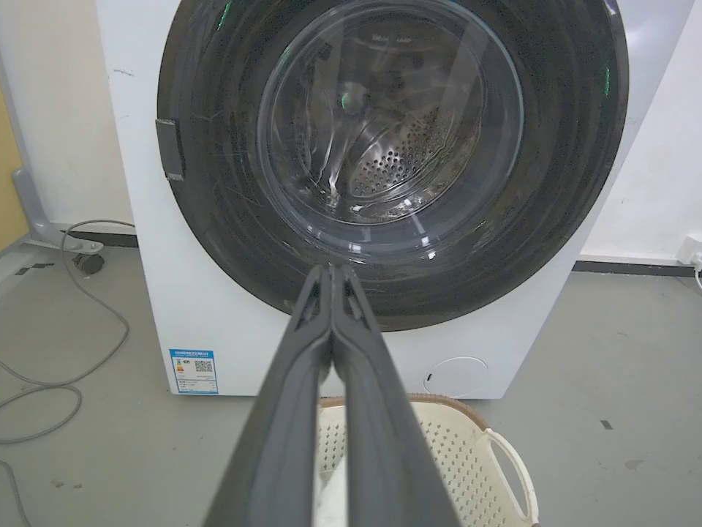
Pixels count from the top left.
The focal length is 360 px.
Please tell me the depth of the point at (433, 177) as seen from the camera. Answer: Approximately 50 centimetres
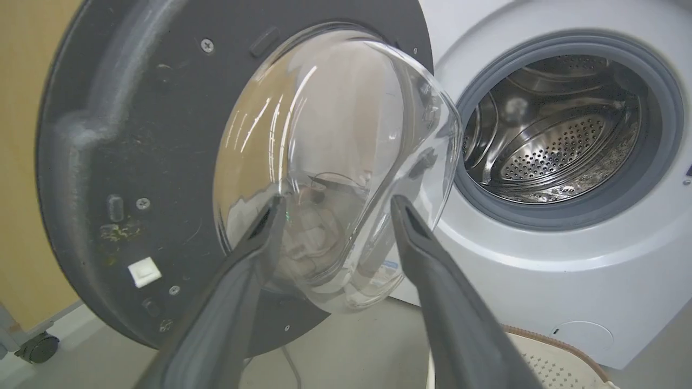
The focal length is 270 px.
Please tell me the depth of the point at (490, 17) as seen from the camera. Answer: Approximately 40 centimetres
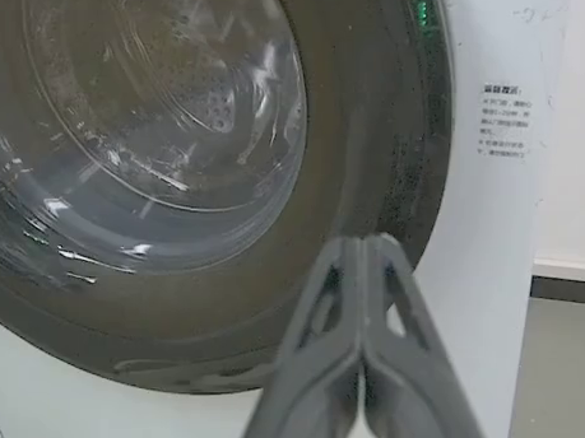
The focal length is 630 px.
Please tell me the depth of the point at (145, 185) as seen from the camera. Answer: Approximately 56 centimetres
